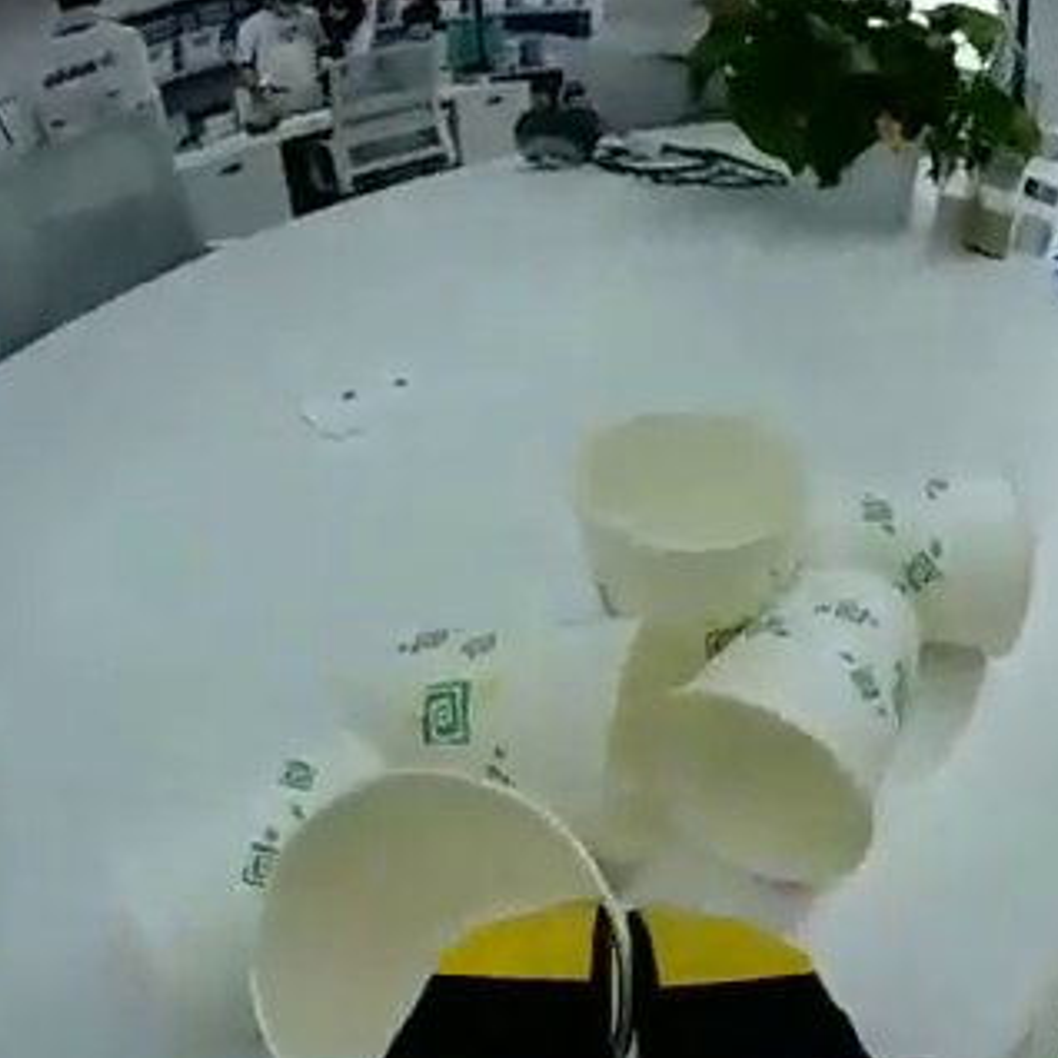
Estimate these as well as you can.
> Tell me which of the white paper cup at column 690, row 500 and the potted plant at column 860, row 84 is more distant from the lens.
potted plant
> The white paper cup at column 690, row 500 width (inches)?
2.5
